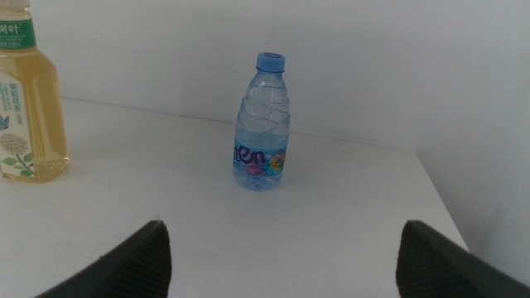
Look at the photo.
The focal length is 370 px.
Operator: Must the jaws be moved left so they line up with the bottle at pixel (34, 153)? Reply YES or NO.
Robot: YES
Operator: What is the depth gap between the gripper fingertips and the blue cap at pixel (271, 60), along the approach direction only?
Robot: 0.306 m along the approach axis.
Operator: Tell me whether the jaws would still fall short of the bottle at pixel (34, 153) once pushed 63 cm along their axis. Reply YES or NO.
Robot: NO
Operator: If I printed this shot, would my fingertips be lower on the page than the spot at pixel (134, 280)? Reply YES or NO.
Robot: NO.
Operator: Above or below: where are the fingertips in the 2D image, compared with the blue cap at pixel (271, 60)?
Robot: The fingertips appear below the blue cap at pixel (271, 60) in the 2D image.
